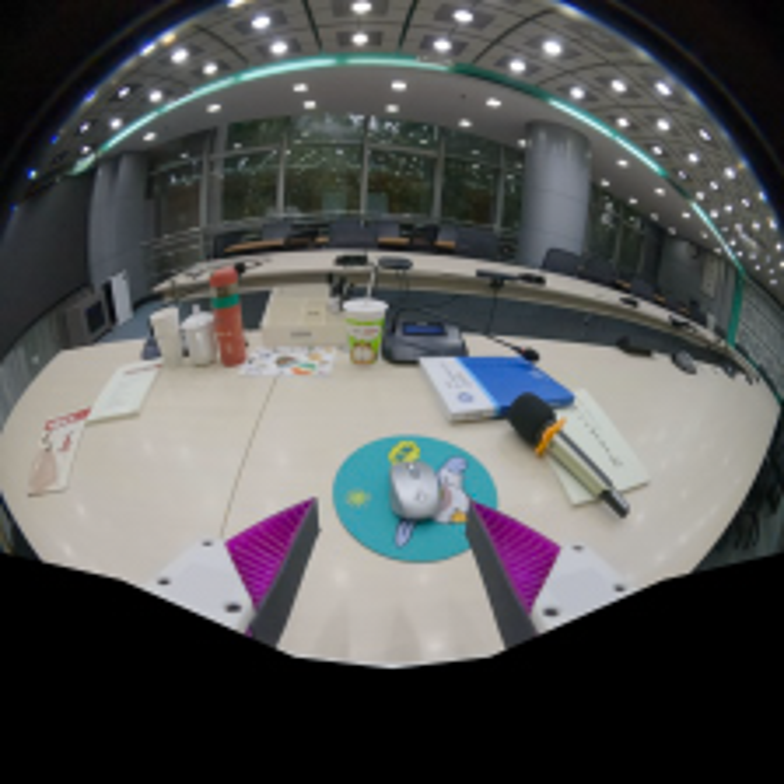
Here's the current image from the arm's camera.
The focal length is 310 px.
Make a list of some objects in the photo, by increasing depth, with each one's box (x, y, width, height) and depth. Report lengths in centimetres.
silver computer mouse: [388, 462, 53, 60], 34.8 cm
round teal mouse pad: [332, 434, 165, 130], 39.4 cm
black microphone: [508, 392, 122, 126], 44.5 cm
cream paper notebook: [546, 388, 105, 116], 50.9 cm
red bottle: [210, 266, 35, 102], 57.8 cm
blue and white book: [420, 357, 154, 63], 58.0 cm
green and white cup: [343, 298, 45, 70], 60.0 cm
sticker sheet: [238, 346, 98, 32], 66.5 cm

